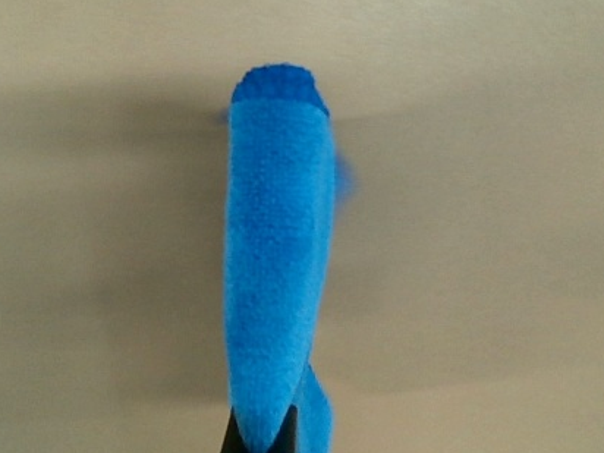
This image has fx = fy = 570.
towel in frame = True.
